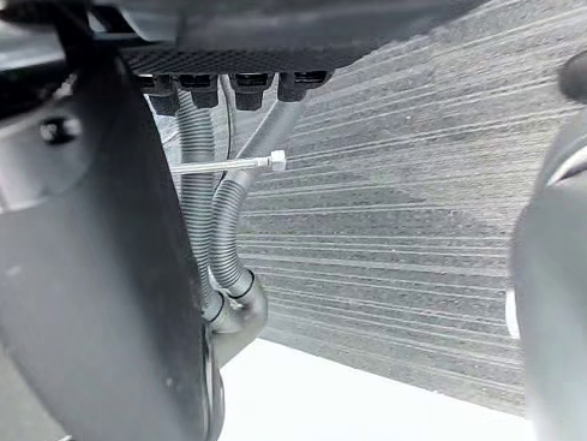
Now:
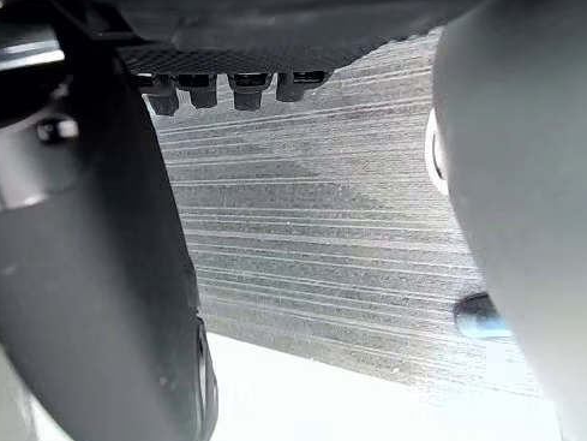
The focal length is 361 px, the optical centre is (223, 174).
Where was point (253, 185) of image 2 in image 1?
[352, 213]
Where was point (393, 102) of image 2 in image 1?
[504, 120]
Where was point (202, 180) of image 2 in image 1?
[297, 209]
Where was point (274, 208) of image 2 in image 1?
[376, 235]
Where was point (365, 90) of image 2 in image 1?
[469, 110]
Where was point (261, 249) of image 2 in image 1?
[366, 277]
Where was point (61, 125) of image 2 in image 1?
on the gripper
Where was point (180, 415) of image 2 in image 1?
on the gripper
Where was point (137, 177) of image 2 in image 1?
on the gripper
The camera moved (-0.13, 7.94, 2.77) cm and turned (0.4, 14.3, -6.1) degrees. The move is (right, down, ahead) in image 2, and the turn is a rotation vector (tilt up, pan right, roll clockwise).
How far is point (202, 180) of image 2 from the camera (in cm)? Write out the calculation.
Match in image 1: (297, 209)
Lens distortion: small
Without the rotation = (297, 209) rotated by (-0.4, -14.3, 6.1) degrees = (202, 214)
Parallax in y = 214 - 180 = 34 px
Pixels from centre = 214 - 174 = 40 px
Depth = (focal length × move down - pixels from centre × move ahead) / parallax = (361 × 7.94 - 40 × 2.77) / 34 = (2866.34 - 110.8) / 34 = 2755.54 / 34 = 81.0 cm
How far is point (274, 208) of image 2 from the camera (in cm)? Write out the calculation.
Match in image 1: (376, 235)
Lens distortion: small
Without the rotation = (376, 235) rotated by (-0.4, -14.3, 6.1) degrees = (272, 244)
Parallax in y = 244 - 208 = 36 px
Pixels from centre = 244 - 174 = 70 px
Depth = (focal length × move down - pixels from centre × move ahead) / parallax = (361 × 7.94 - 70 × 2.77) / 36 = (2866.34 - 193.9) / 36 = 2672.44 / 36 = 74.2 cm
